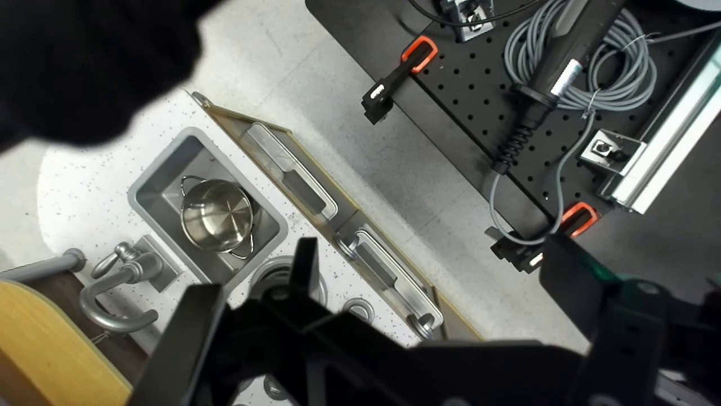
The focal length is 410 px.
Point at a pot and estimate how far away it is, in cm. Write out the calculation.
Location: (216, 216)
Endpoints: (215, 252), (219, 179)
Size in the image = √((219 - 215)² + (252 - 179)²) = 73 px
Actual size ≈ 12.9 cm
Distance = focal length · actual size / size in the image = 410 · 12.9 / 73 = 72.5 cm
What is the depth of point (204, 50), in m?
1.313
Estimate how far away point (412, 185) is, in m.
1.234
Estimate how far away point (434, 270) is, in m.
1.239
